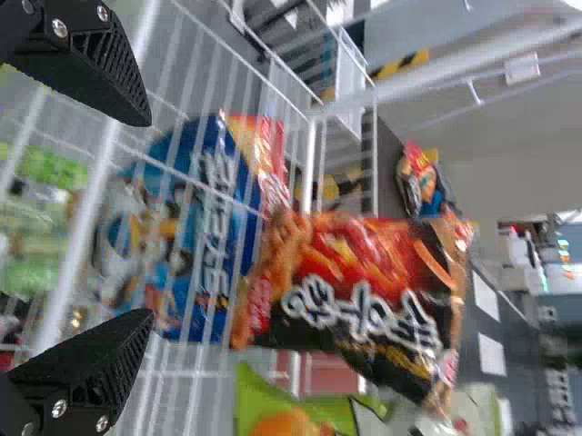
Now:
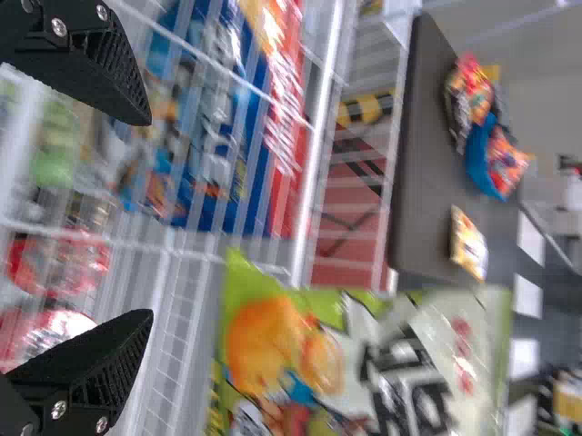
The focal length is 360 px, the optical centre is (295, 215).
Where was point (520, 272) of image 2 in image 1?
[483, 332]
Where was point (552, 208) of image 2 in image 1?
[499, 265]
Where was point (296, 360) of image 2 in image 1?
out of view
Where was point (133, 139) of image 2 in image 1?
[132, 255]
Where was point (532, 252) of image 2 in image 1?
[490, 310]
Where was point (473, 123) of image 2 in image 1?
[423, 201]
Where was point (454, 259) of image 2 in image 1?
hidden
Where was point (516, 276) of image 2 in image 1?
[481, 336]
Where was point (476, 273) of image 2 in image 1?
hidden
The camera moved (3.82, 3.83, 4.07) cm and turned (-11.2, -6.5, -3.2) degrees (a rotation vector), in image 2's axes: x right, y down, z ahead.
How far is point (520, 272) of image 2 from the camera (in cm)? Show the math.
Match in image 1: (483, 332)
Lens distortion: small
Corrected for the turn = (483, 332) rotated by (11.2, 6.5, 3.2) degrees = (523, 275)
Parallax in x = 523 - 520 = 3 px, too small to triangulate
Depth ≈ 468.5 cm
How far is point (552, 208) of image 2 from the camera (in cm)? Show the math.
Match in image 1: (499, 265)
Lens distortion: small
Corrected for the turn = (499, 265) rotated by (11.2, 6.5, 3.2) degrees = (553, 209)
Parallax in x = 553 - 552 = 1 px, too small to triangulate
Depth ≈ 510.3 cm
